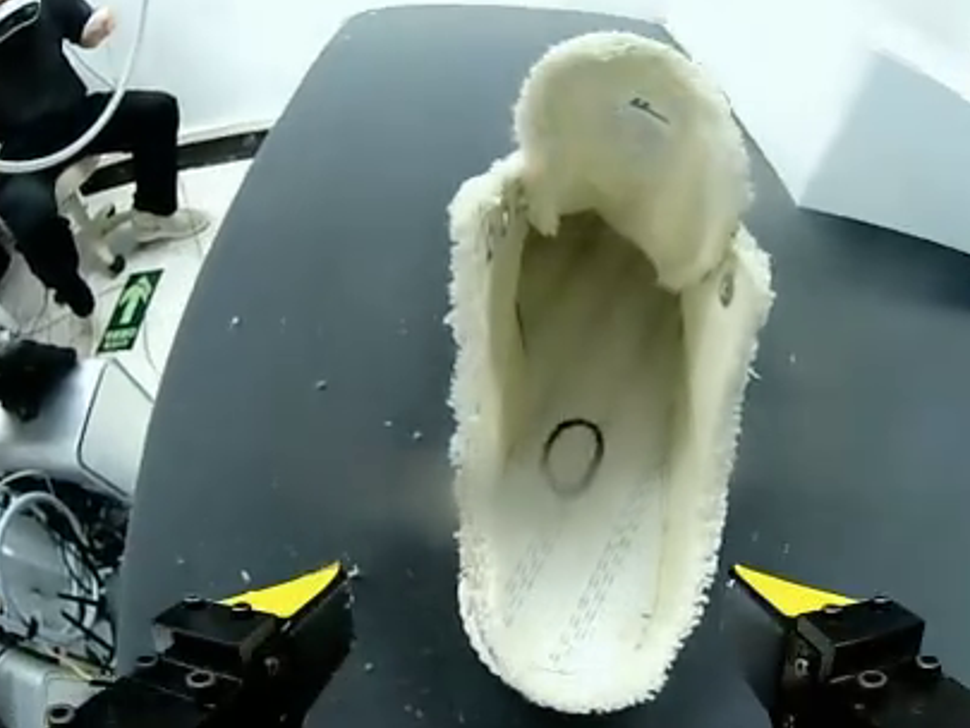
[request] What gripper opening do I need for the shoe at (599, 384)?
[reply] 7.9 centimeters.
[request] What's the depth of the shoe at (599, 384) in this frame?
[reply] 20.6 centimeters.
